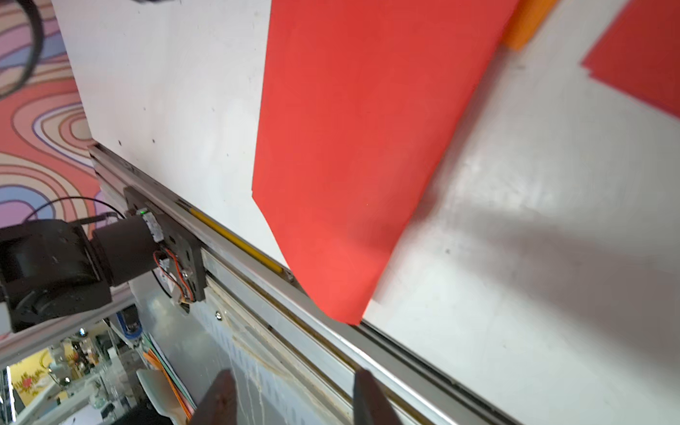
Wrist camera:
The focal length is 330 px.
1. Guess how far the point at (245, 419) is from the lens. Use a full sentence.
The estimated depth of the point at (245, 419) from the camera is 0.36 metres.
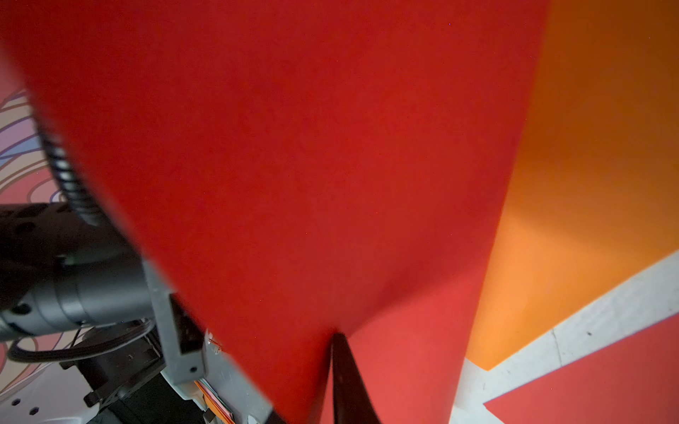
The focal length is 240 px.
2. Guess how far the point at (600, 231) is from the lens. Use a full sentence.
The estimated depth of the point at (600, 231) from the camera is 0.10 metres.
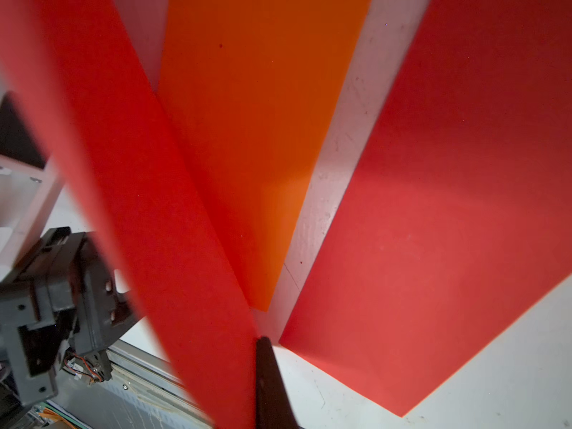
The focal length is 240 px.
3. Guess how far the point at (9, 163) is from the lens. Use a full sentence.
The estimated depth of the point at (9, 163) from the camera is 0.11 metres.
